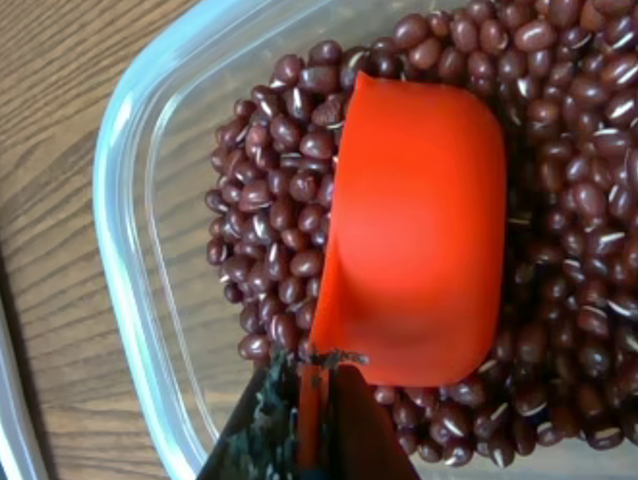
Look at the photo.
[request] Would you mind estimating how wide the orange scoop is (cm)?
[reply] About 3.2 cm.
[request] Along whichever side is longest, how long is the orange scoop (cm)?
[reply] I make the orange scoop about 5.8 cm.
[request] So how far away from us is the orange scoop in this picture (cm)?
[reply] Approximately 11.2 cm.
